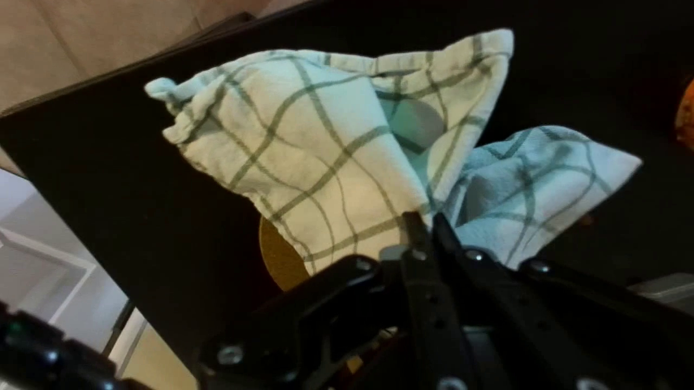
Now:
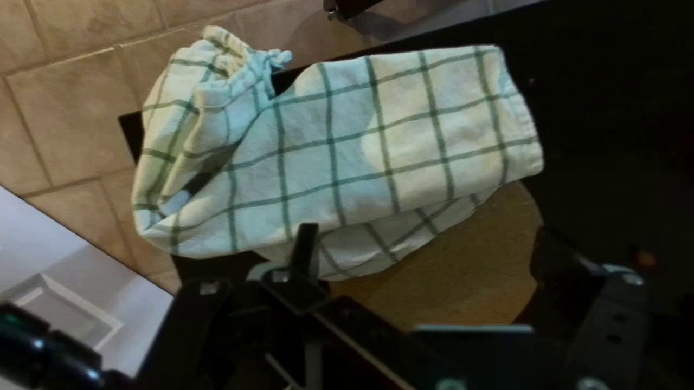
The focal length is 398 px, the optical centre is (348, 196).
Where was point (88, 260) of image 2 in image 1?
[44, 206]
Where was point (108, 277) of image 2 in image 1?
hidden
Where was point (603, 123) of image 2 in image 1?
[547, 88]
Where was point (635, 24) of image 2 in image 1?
out of view
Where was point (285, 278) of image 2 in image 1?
on the gripper
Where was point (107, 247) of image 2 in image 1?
hidden
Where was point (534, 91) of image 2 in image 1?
hidden
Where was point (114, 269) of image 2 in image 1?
hidden
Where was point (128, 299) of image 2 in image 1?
hidden
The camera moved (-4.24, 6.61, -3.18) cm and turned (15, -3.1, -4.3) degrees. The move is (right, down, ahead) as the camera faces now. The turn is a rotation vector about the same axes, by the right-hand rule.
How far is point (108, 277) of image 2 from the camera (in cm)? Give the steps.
Match in image 1: hidden, so can't triangulate
Depth by eye ~ 105.7 cm
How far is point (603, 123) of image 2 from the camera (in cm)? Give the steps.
Match in image 1: (547, 88)
Lens distortion: small
Corrected for the turn = (547, 88) rotated by (-15, 3.1, 4.3) degrees = (572, 209)
Disparity in y = 209 - 123 = 86 px
Pixels from centre = 209 - 196 = 13 px
Depth = (focal length * move down - pixels from centre * move ahead) / disparity = (398 * 6.61 - 13 * (-3.18)) / 86 = (2630.78 - (-41.34)) / 86 = 2672.12 / 86 = 31.1 cm
